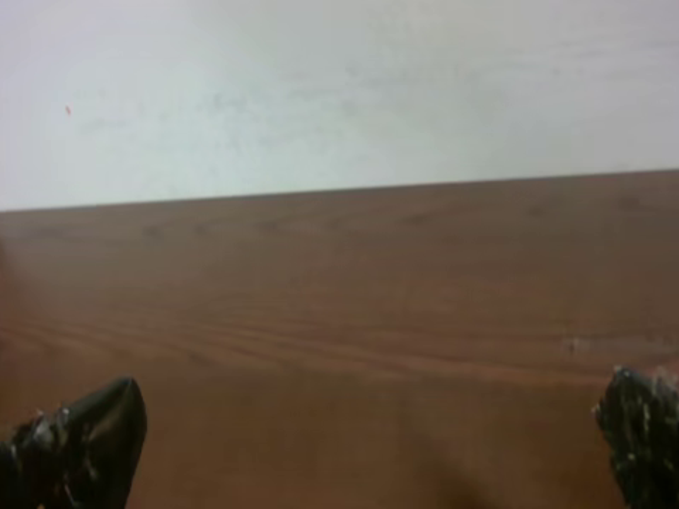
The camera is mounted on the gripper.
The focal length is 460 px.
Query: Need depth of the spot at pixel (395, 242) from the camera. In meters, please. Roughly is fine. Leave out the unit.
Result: 0.49
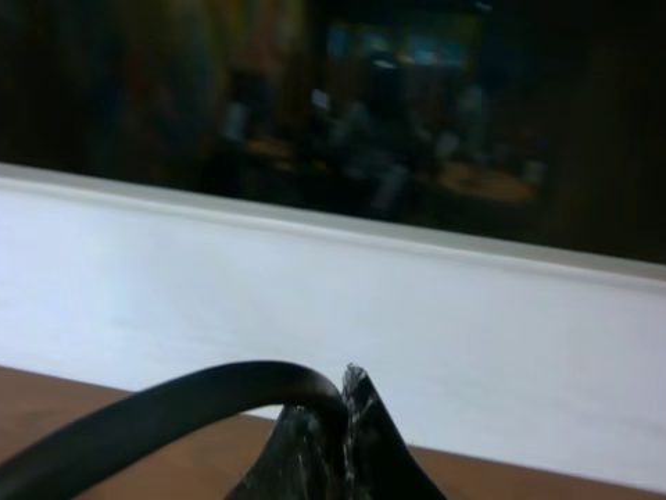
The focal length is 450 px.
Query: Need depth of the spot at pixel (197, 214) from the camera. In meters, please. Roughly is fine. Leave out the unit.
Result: 0.69
